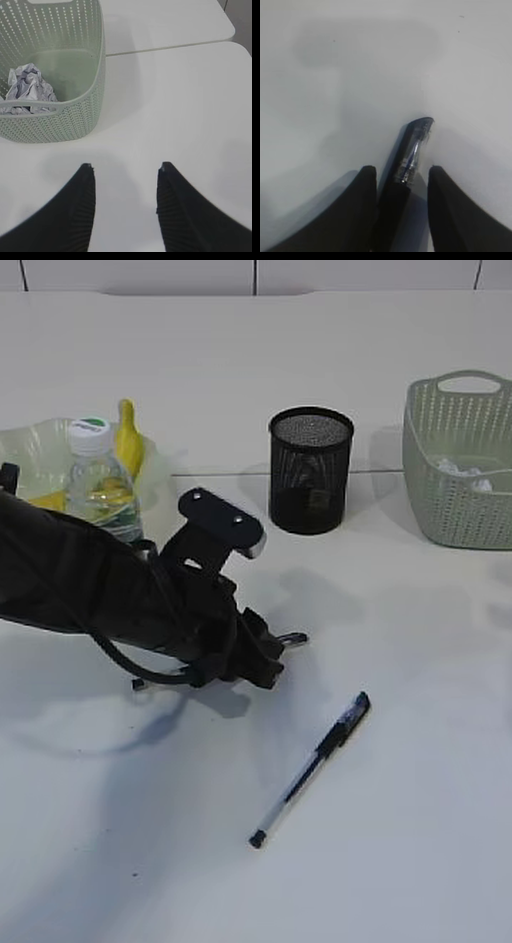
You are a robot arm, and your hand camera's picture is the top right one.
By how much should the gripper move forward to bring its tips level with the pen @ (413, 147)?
1.3 centimetres.
